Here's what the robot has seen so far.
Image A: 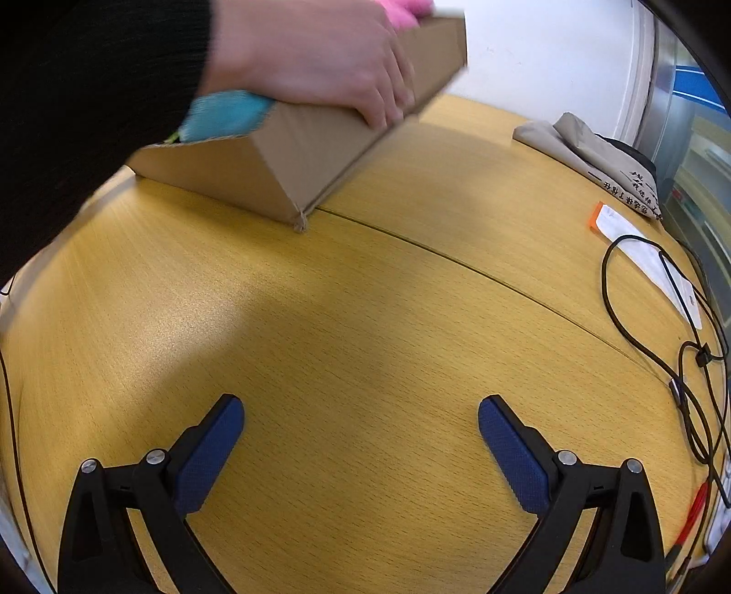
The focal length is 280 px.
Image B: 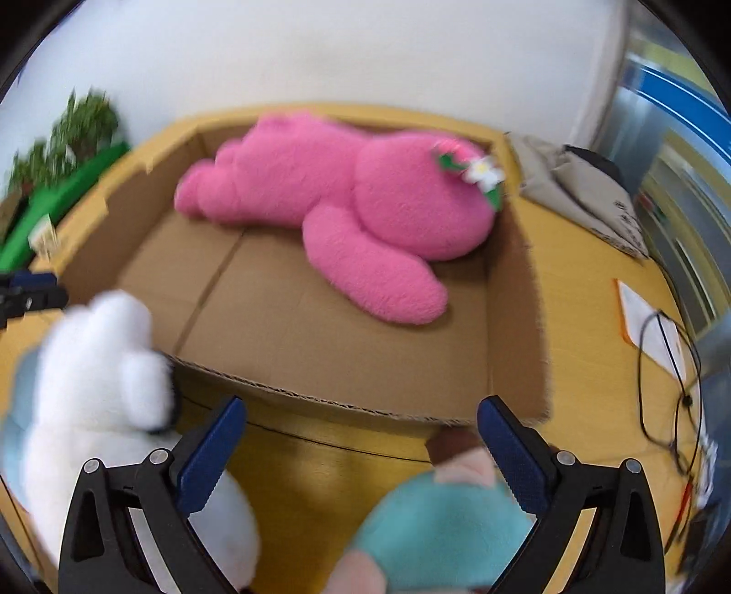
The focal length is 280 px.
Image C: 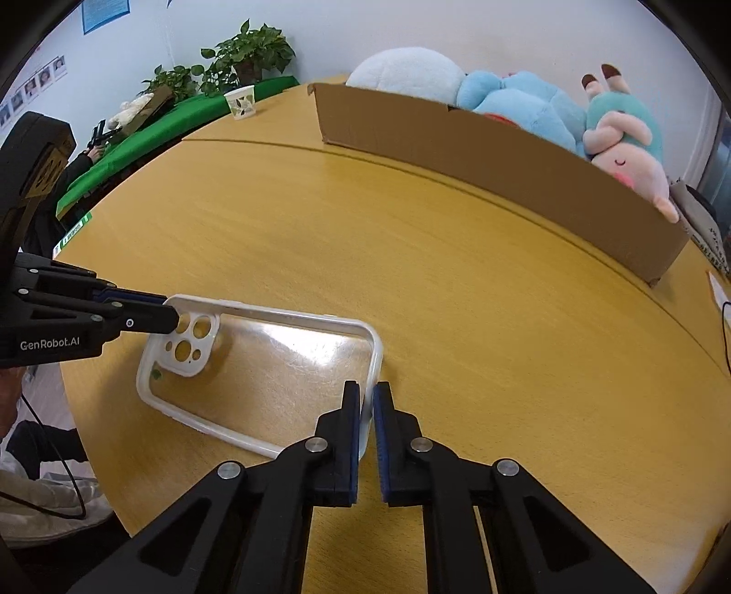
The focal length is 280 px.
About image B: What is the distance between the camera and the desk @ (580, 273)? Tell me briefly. 288 mm or so.
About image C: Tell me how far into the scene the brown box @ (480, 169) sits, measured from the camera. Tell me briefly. About 229 mm.
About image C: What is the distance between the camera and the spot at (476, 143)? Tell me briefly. Approximately 209 mm.
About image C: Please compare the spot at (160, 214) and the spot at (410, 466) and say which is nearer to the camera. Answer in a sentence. The spot at (410, 466) sits closer.
